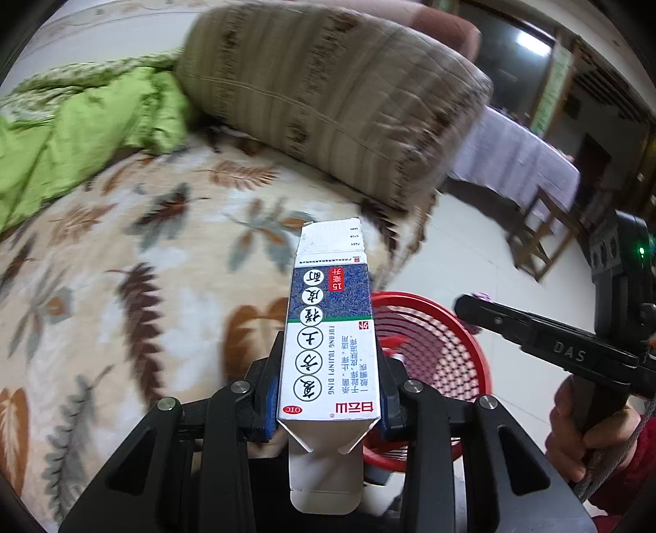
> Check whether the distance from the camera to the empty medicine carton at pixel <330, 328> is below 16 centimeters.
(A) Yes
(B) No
(A)
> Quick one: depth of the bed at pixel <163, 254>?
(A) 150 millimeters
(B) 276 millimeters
(B)
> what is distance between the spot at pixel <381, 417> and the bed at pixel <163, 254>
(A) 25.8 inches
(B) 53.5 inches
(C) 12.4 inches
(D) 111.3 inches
(C)
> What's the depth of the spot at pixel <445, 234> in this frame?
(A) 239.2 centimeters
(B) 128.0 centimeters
(B)
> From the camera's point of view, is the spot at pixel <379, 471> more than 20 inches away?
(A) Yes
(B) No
(B)
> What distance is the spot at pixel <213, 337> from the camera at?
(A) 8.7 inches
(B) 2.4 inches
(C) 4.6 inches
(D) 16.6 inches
(A)
